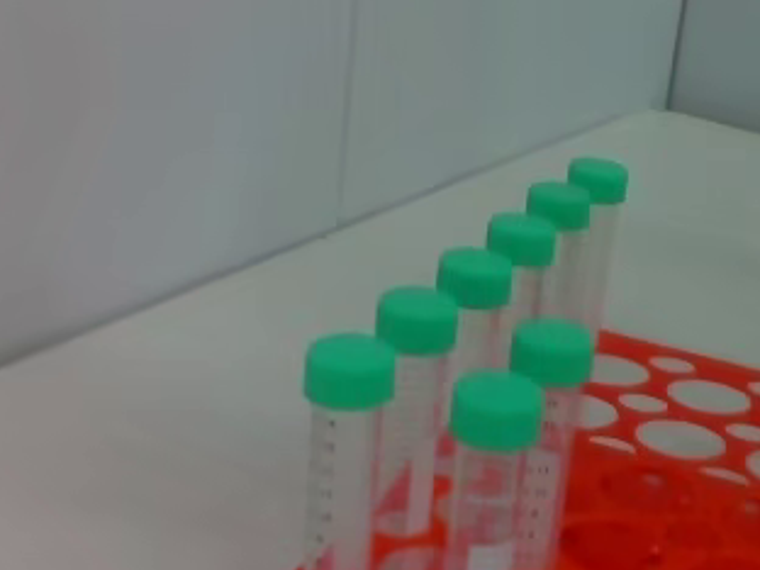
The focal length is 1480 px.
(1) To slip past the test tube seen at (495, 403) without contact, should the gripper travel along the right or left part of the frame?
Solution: Left.
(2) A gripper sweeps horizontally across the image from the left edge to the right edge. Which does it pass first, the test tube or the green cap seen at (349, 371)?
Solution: The green cap.
